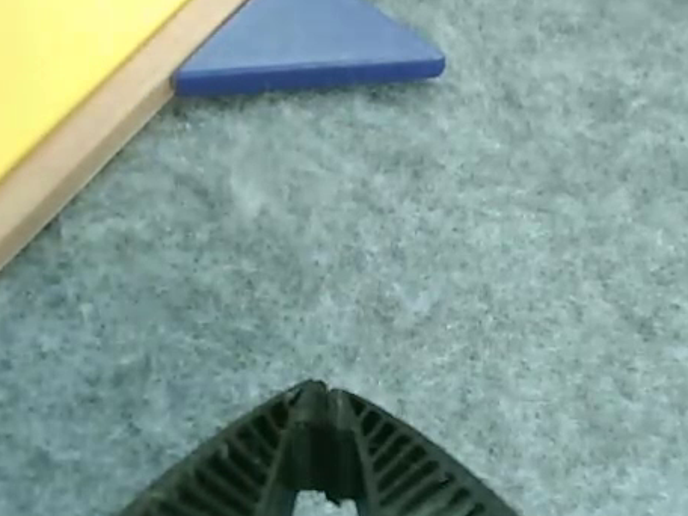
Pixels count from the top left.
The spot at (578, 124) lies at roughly 17.8 cm from the camera.
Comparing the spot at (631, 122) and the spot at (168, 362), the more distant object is the spot at (631, 122).
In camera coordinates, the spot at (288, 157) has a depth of 16.7 cm.
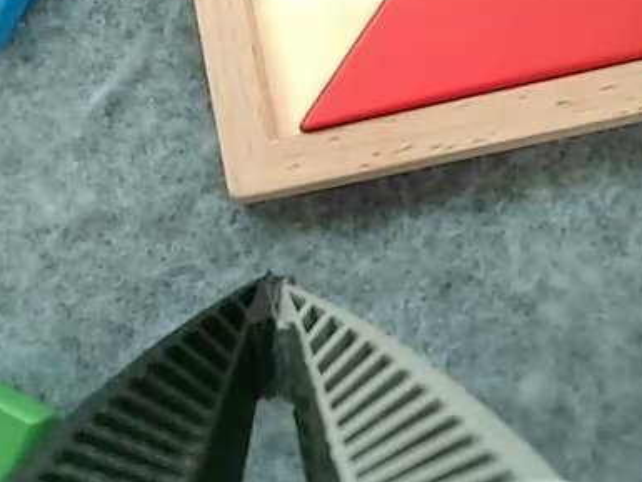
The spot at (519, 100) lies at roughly 12.9 cm from the camera.
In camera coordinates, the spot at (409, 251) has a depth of 13.7 cm.
